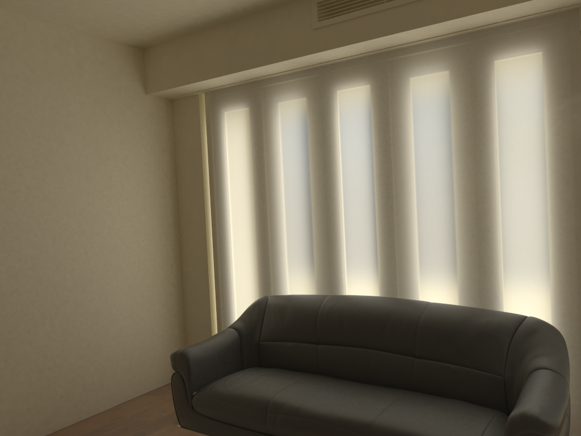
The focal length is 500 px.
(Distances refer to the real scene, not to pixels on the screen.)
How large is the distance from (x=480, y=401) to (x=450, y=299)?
2.32 ft

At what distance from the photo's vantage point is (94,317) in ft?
13.0

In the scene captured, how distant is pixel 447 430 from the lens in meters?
2.42

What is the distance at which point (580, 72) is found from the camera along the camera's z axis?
2.83 metres

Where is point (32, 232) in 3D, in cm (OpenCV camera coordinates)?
(-184, 10, 357)

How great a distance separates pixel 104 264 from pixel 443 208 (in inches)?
105

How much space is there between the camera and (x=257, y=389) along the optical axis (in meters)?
3.06

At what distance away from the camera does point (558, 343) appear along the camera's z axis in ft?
8.89

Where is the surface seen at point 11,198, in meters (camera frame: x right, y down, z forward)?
(-1.92, -0.13, 3.46)

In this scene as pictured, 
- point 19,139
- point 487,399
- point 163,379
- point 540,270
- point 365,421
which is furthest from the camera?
point 163,379

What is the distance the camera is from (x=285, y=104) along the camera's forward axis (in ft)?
13.0

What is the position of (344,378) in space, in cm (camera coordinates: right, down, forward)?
(35, 105, 327)

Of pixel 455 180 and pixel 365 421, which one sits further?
pixel 455 180

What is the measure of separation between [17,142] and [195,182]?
4.94 feet

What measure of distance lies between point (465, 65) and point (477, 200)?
33.6 inches

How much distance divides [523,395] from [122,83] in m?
3.71

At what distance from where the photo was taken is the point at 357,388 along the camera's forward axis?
118 inches

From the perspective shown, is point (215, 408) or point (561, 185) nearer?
point (561, 185)

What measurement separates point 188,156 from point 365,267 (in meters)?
1.99

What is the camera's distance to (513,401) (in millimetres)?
2696

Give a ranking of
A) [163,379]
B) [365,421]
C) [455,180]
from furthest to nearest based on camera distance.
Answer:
1. [163,379]
2. [455,180]
3. [365,421]

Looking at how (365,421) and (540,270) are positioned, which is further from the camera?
(540,270)

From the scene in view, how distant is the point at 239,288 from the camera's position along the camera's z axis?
14.2 feet
